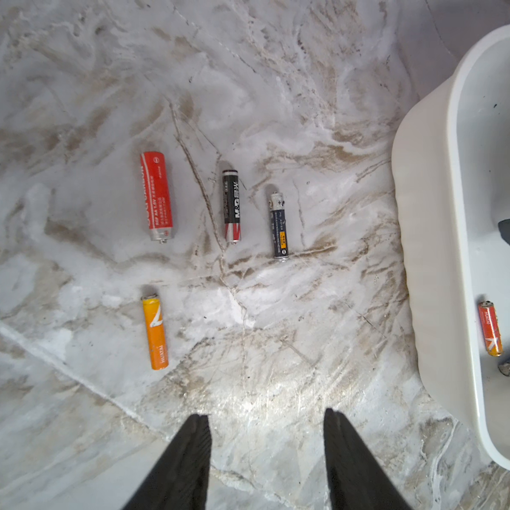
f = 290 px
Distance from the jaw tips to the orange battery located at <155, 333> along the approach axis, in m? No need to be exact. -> 0.08 meters
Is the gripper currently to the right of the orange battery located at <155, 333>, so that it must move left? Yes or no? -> Yes
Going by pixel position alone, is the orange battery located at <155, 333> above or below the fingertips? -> Above
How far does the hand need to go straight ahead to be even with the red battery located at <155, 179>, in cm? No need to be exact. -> 11 centimeters
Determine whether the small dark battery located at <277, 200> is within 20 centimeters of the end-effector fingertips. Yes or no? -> Yes
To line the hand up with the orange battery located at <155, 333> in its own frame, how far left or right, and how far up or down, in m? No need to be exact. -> Left: 0.07 meters and down: 0.03 meters
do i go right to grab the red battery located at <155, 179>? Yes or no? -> No
